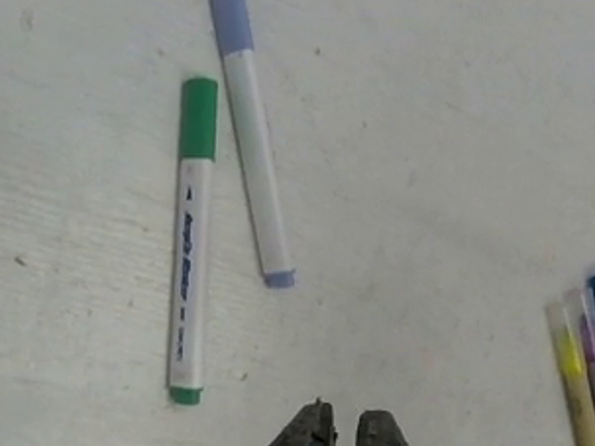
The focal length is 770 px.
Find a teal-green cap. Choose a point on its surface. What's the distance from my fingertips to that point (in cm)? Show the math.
Where the fingertips would meet: pixel (344, 426), depth ~ 14.9 cm
Teal-green cap: pixel (197, 144), depth ~ 28.7 cm
Forward = object depth - fingertip depth = 28.7 - 14.9 = 13.8 cm
Right of the fingertips ~ -6.0 cm
Down from the fingertips ~ -8.9 cm
Distance = sqrt(forward**2 + right**2 + down**2) = sqrt(13.8**2 + (-6.0)**2 + (-8.9)**2) = 17.5 cm
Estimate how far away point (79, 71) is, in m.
0.272
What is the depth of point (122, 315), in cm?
28.5
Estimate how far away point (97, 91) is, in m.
0.275
